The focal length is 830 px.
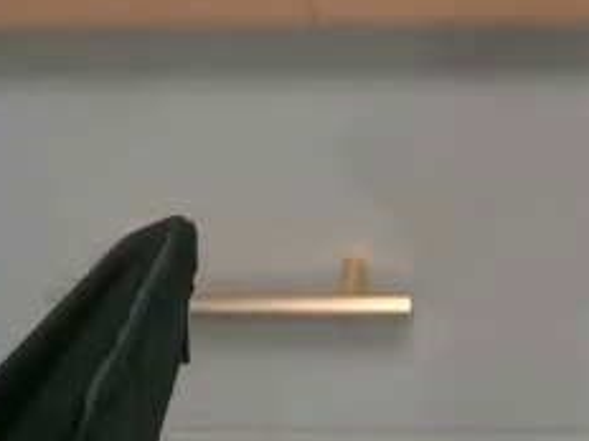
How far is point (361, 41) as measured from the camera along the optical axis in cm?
27.6

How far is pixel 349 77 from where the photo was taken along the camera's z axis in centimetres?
28.5

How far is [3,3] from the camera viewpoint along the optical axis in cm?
27.4

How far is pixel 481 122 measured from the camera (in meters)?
0.288

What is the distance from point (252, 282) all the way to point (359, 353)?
6.0cm

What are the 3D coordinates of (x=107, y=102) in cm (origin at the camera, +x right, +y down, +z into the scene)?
(-6.2, -4.0, 30.6)

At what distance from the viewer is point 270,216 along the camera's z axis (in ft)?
1.080

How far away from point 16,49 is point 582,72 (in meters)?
0.188

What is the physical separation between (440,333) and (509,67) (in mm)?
131

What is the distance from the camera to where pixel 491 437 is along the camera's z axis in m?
0.397

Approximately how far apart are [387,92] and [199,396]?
19.0 cm

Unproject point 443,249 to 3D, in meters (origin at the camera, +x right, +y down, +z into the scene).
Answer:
(0.060, 0.012, 0.327)

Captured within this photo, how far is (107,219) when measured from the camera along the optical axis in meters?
0.341

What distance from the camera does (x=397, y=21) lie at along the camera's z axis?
10.09 inches

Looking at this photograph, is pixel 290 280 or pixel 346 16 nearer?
pixel 346 16

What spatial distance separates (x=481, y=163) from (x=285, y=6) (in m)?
0.092

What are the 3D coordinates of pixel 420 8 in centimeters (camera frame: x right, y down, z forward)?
(3.8, -6.4, 25.2)

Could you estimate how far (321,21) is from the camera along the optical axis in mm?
260
